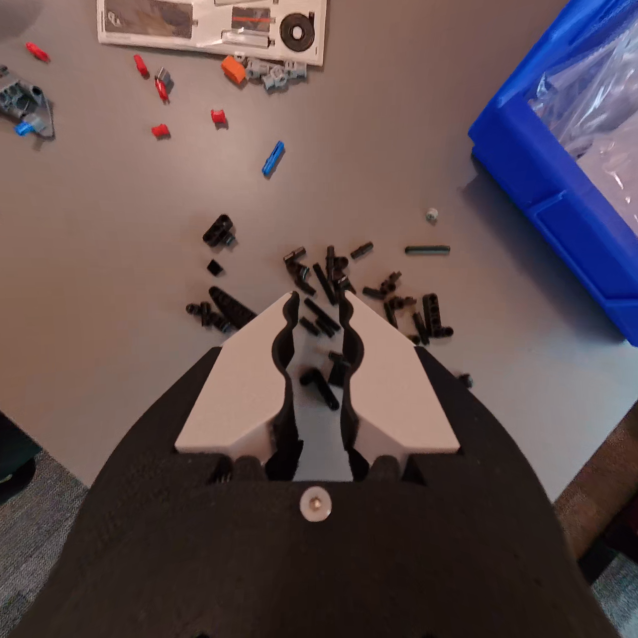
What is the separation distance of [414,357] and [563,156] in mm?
150

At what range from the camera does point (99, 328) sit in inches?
6.91

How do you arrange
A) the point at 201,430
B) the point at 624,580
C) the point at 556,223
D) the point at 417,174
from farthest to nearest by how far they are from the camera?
1. the point at 624,580
2. the point at 417,174
3. the point at 556,223
4. the point at 201,430

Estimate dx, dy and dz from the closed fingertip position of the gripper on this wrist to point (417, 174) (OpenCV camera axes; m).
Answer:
(0.070, -0.089, 0.040)

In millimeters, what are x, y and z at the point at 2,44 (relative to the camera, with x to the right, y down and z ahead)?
(-208, -181, 176)

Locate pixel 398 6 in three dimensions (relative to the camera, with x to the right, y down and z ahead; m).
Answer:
(0.058, -0.227, 0.195)

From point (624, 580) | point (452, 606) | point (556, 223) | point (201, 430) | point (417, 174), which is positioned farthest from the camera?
point (624, 580)

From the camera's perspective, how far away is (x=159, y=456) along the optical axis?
0.060m

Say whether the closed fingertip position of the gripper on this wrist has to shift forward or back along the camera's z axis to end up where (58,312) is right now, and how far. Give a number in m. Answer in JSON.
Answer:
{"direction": "forward", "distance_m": 0.022}

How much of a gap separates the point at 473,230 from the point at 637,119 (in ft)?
0.283

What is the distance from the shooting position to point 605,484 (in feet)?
3.198

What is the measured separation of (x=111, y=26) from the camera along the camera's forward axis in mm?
178

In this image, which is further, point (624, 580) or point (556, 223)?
point (624, 580)

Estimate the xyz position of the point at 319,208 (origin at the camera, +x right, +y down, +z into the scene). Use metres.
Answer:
(0.000, -0.077, 0.188)

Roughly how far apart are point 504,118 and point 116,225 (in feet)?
0.792

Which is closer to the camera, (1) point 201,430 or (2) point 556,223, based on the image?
(1) point 201,430

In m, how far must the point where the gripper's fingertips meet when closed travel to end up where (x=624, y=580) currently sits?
1.676

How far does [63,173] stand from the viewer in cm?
17.7

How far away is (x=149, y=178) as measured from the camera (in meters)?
0.181

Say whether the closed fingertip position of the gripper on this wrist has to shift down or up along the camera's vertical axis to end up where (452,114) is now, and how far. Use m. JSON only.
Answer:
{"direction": "up", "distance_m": 0.134}

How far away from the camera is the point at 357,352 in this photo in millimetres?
99

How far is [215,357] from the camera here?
88 millimetres

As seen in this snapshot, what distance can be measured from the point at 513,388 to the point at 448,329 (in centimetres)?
6.8

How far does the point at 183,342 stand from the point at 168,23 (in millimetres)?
213

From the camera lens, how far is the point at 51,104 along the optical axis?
0.582 ft

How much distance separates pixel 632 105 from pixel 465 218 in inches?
3.46

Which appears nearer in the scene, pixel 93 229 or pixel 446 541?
pixel 446 541
